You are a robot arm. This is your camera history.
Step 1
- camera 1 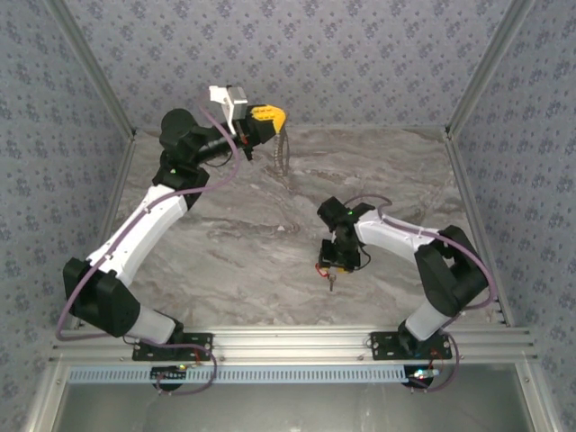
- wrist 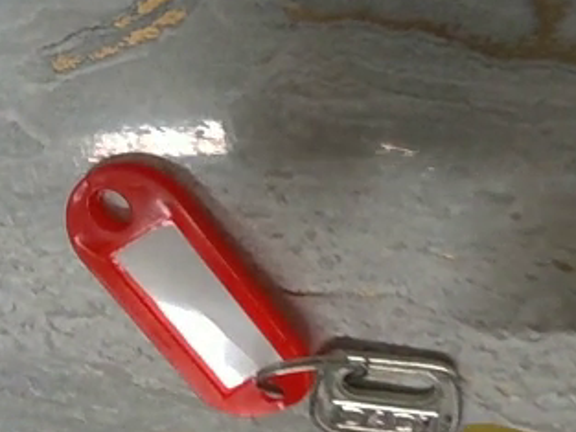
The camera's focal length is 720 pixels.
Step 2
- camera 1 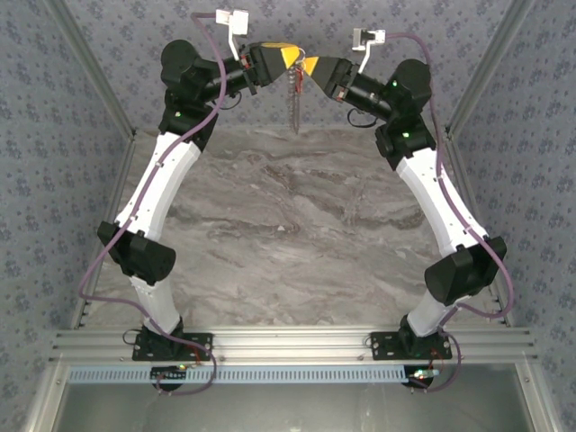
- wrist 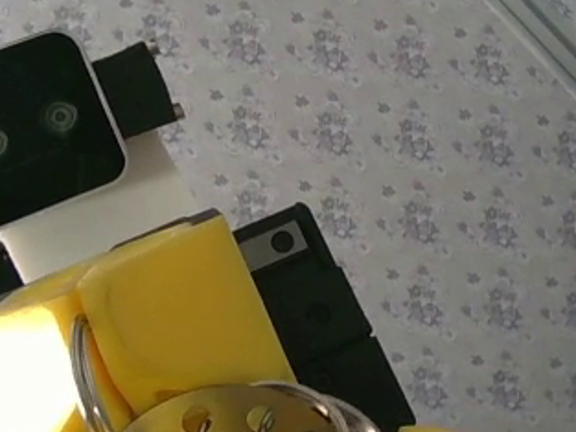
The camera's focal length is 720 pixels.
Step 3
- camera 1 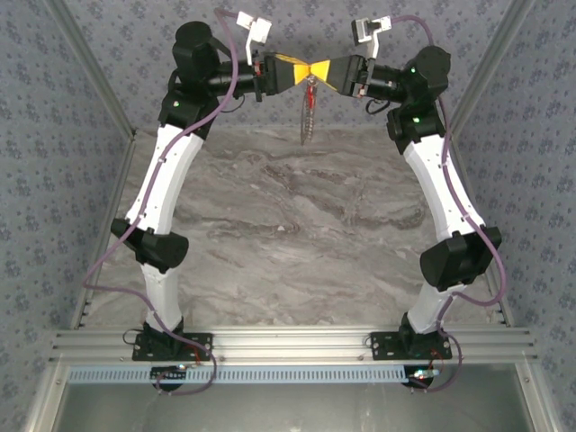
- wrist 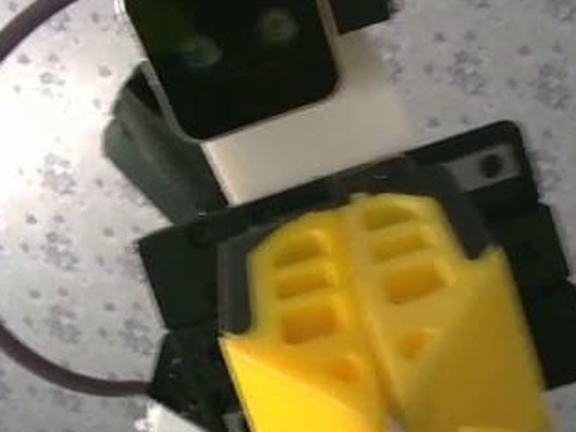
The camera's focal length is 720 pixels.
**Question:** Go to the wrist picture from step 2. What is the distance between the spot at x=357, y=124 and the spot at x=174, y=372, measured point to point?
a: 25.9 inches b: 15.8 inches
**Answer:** a

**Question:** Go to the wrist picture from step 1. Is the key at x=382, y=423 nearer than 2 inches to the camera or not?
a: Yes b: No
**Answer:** b

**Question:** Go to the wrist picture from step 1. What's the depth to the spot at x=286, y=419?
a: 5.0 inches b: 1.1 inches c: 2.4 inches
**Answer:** a

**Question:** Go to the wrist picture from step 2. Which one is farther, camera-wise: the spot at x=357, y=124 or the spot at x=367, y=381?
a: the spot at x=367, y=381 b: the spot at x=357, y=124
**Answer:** b

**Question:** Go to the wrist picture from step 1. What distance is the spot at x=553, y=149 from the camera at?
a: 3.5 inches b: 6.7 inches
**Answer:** a

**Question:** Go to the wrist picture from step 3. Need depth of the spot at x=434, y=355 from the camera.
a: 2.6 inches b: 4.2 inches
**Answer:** b

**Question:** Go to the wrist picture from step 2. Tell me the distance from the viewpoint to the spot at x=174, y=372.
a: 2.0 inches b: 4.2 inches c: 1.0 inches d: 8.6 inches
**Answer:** b

